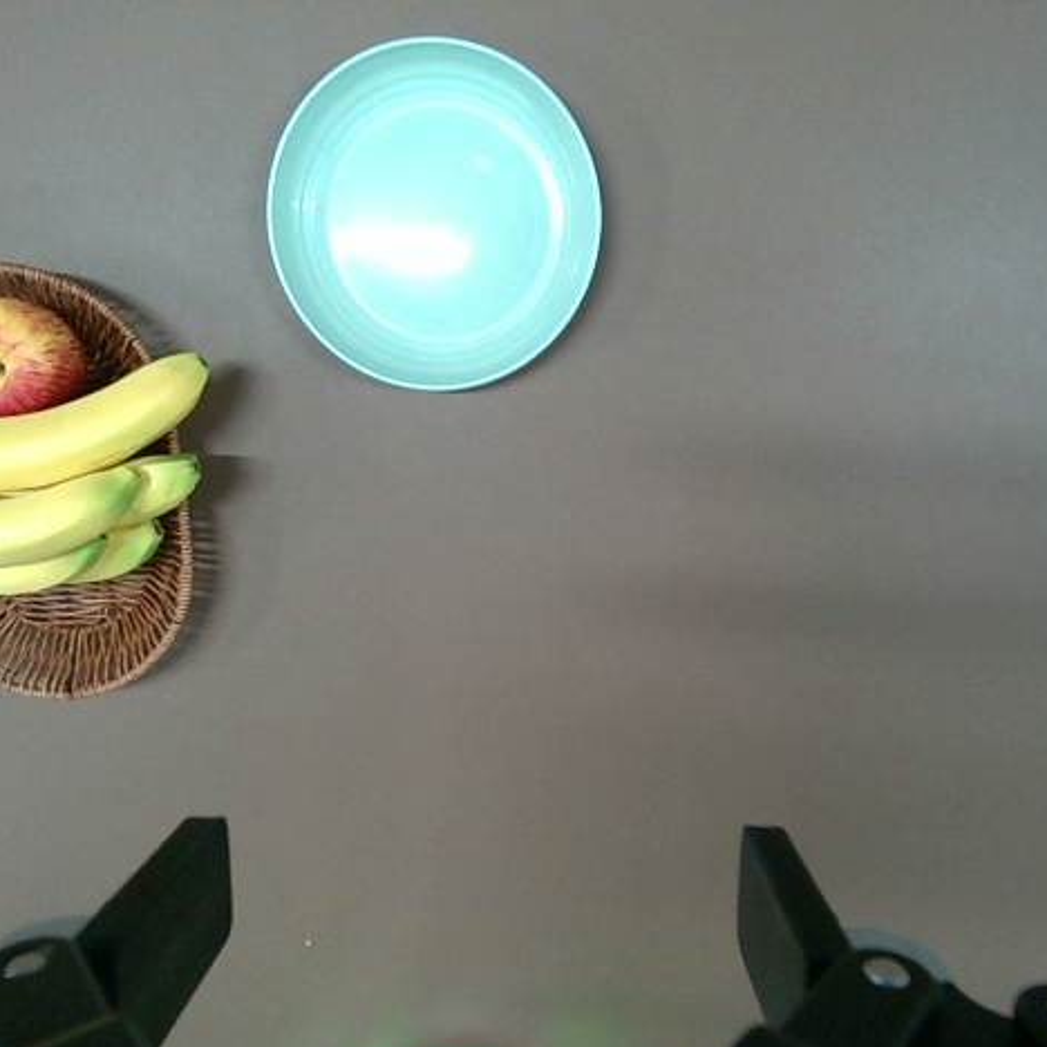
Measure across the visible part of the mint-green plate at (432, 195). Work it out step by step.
True size: about 19.7 cm
Edge pixels: (267, 214), (600, 214)
Apparent size = 600 - 267 = 333 px
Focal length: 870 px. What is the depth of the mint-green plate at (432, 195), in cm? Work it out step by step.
Distance from the camera = focal length * true size / apparent size = 870 * 19.7 / 333 = 51.5 cm
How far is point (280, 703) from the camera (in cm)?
61.1
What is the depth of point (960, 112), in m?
0.512
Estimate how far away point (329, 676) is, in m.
0.606
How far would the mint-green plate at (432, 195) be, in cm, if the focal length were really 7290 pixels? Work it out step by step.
Distance from the camera = focal length * true size / apparent size = 7290 * 19.7 / 333 = 431.3 cm
